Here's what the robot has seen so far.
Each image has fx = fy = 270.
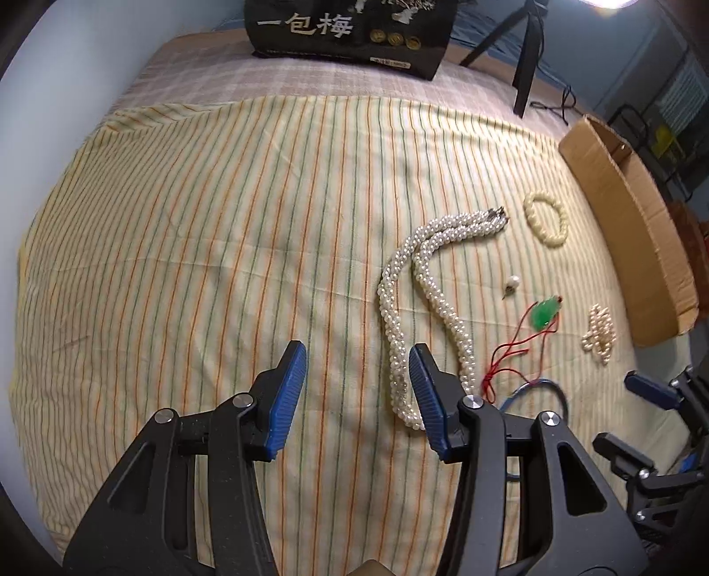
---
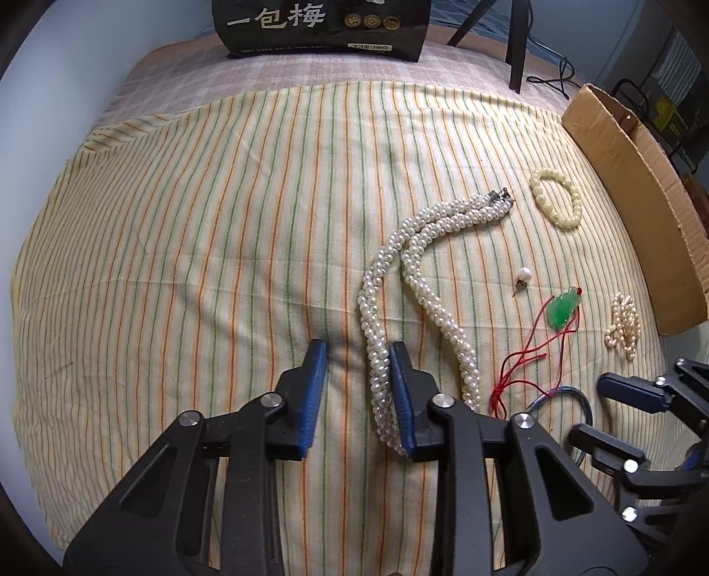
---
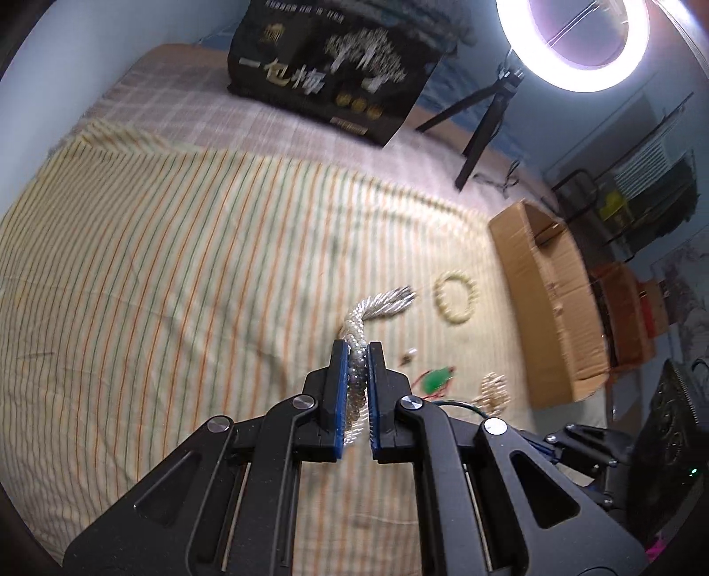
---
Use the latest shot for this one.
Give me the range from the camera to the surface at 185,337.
15.3 centimeters
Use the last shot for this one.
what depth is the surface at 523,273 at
27.9 centimeters
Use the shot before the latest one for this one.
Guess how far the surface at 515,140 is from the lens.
17.8 centimeters
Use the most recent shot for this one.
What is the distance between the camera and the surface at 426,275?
26.0 centimeters
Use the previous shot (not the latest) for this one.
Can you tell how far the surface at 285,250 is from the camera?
13.2 centimeters
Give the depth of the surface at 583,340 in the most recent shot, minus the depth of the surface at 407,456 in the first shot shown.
18.7 centimeters
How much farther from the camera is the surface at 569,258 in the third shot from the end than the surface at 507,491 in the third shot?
13.9 centimeters
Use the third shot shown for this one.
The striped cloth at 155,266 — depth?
15.9 centimeters
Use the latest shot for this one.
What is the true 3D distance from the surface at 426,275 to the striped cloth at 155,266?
23.6 centimeters
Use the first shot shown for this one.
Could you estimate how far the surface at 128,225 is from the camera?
14.0 centimeters
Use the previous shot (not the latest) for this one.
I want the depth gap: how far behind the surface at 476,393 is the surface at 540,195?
4.3 centimeters
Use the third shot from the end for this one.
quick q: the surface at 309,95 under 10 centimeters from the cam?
no
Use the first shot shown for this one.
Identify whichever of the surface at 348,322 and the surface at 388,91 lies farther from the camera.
the surface at 388,91
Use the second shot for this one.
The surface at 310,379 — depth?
9.0 centimeters
